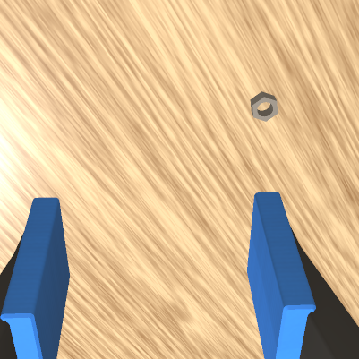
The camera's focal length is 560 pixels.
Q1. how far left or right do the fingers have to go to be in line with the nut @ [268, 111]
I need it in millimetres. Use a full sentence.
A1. In the left-right direction, the nut @ [268, 111] is displaced from the claw by 60 mm to the right.

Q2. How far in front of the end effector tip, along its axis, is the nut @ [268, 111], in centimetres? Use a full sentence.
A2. Ignoring sideways offset, the nut @ [268, 111] is ahead of the fingertips along the gripper's pointing direction by 16.1 cm.

